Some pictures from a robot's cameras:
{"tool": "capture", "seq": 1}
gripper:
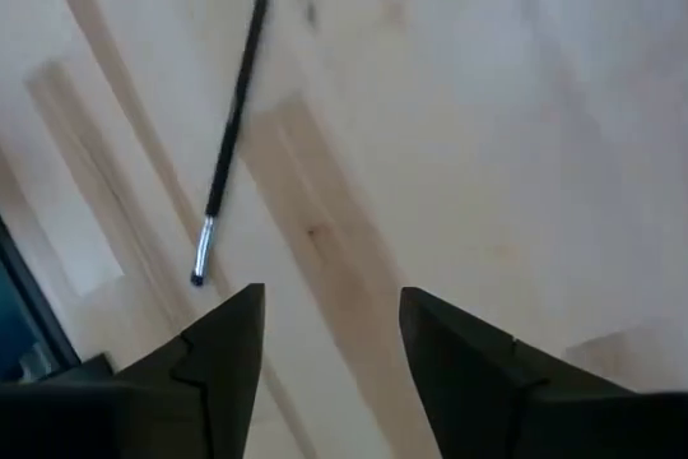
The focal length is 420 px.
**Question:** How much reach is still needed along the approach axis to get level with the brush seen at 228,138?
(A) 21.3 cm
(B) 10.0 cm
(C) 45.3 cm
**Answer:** B

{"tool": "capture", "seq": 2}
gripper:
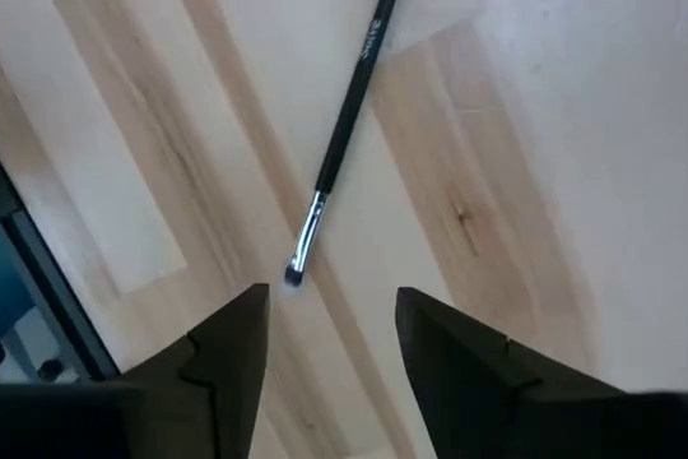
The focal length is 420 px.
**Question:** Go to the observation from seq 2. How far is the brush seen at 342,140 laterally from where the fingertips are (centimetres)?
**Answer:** Right 0.5 cm

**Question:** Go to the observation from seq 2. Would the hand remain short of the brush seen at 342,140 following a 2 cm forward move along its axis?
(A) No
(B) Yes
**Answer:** B

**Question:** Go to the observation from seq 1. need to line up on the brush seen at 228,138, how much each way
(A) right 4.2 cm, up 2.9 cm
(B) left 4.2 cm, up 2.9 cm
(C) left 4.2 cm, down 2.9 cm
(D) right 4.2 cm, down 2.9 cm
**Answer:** B

